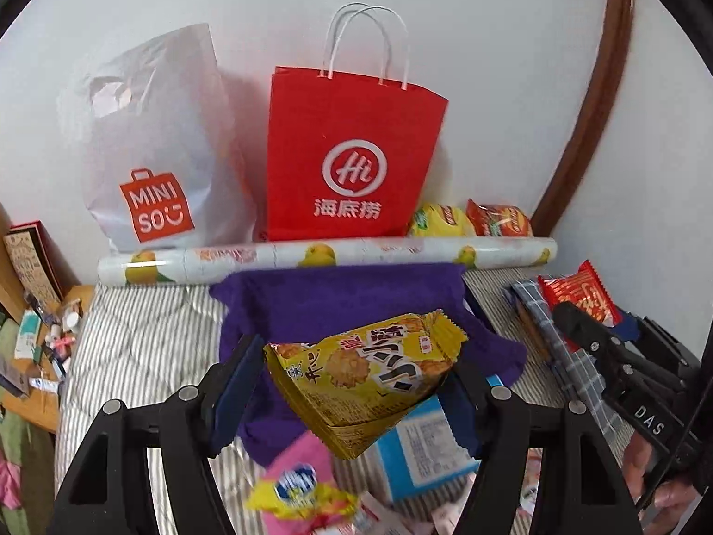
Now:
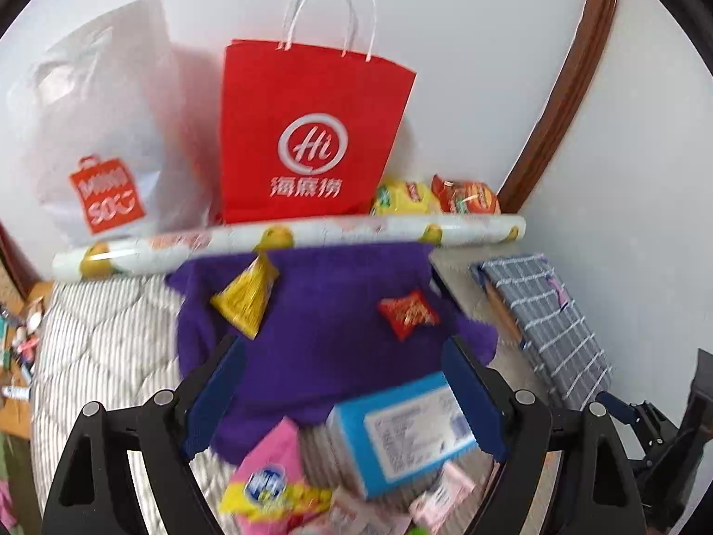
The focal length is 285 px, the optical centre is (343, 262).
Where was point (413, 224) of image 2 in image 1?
[448, 245]
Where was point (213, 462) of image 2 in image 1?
[245, 460]
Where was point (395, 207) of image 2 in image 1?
[432, 229]
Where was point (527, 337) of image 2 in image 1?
[556, 356]
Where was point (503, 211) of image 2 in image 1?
[535, 234]
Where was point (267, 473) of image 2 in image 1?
[297, 472]
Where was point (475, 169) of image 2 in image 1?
[506, 192]
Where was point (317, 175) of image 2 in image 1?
[357, 197]
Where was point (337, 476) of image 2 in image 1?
[365, 480]
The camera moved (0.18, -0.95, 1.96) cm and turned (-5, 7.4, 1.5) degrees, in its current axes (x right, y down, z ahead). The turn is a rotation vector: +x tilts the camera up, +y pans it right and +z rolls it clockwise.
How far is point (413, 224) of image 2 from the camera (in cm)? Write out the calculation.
Same point in image 1: (448, 245)
Lens distortion: small
Corrected for the turn = (448, 245) rotated by (5, -7.4, -1.5) degrees = (408, 219)
Shift in x = 408 - 413 = -5 px, too small to triangulate
Depth ≈ 42.3 cm
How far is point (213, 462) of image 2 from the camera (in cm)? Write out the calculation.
Same point in image 1: (245, 460)
Lens distortion: too large to triangulate
Depth ≈ 19.6 cm
